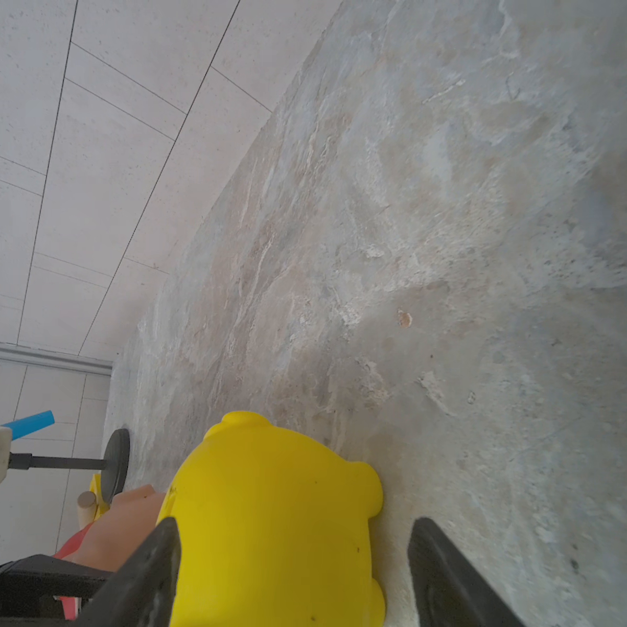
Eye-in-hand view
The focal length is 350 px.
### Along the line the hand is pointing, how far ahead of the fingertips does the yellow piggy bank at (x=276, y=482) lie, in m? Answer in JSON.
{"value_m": 0.05}

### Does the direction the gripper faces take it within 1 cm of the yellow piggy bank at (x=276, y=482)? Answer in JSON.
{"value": false}

